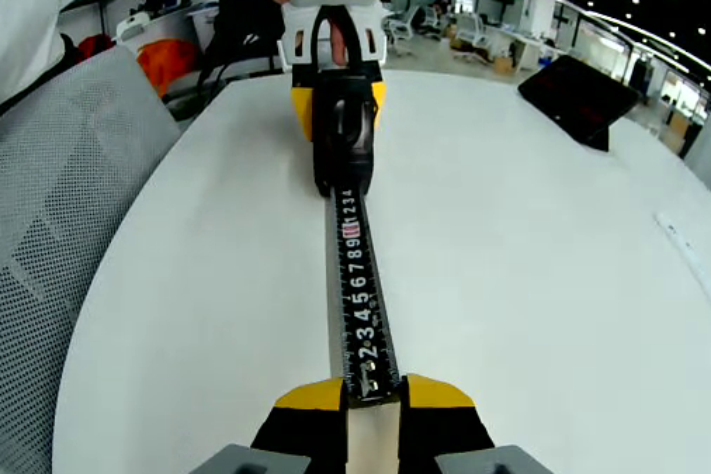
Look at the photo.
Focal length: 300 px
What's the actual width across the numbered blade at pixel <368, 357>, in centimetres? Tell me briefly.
The real-world width of the numbered blade at pixel <368, 357> is close to 2.1 cm.

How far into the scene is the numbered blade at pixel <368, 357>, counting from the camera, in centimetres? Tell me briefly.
Looking through the camera, the numbered blade at pixel <368, 357> is about 11.7 cm away.

